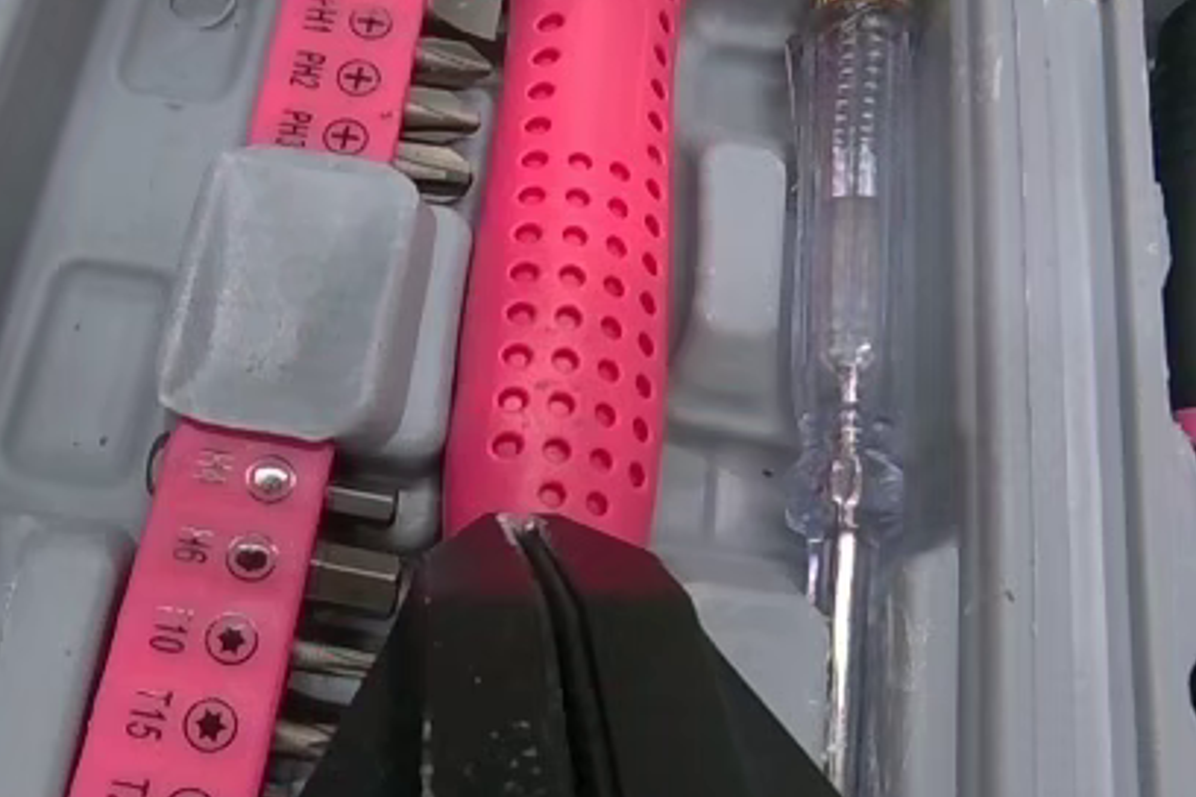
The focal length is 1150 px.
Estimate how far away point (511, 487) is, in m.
0.11
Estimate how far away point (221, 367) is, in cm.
10.8
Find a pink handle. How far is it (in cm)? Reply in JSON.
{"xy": [561, 379], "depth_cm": 11.1}
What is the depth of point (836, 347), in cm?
12.0
